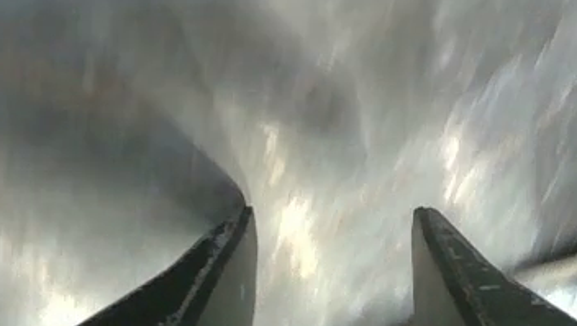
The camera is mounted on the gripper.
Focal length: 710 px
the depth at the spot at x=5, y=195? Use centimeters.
~12.2 cm
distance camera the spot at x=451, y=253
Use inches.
~4.5 in
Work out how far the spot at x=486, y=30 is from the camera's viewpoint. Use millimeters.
~145 mm
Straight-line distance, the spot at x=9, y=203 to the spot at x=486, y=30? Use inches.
~3.8 in
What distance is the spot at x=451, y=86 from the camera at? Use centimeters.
~15.1 cm
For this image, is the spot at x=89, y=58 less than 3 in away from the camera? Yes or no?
no
